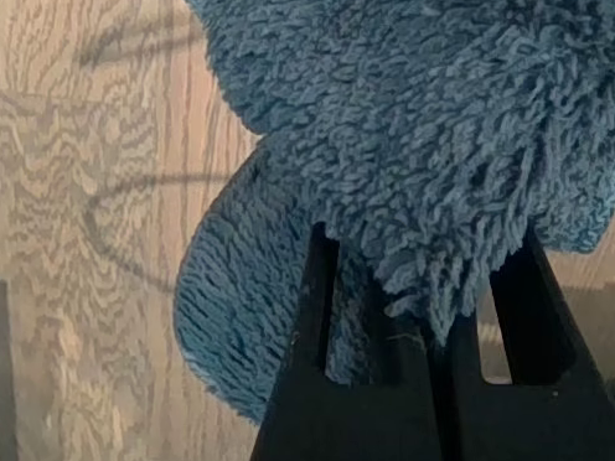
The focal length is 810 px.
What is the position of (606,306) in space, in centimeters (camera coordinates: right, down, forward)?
(21.6, 5.5, 57.7)

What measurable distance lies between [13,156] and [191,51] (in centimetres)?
14.5

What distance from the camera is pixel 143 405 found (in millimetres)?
648

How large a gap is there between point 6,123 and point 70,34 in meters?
0.08

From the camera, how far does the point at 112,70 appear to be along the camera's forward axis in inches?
19.83

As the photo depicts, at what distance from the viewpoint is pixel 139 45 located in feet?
1.62

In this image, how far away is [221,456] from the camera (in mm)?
672

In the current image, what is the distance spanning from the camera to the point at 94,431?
665 millimetres

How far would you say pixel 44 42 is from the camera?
498 mm

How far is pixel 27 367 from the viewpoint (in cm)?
63.3

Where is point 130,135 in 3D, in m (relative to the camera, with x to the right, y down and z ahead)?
(-0.114, -0.062, 0.527)

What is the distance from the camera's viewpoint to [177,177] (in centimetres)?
54.1

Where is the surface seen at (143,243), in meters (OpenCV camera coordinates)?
(-0.114, 0.008, 0.569)

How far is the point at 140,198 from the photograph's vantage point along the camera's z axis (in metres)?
0.55
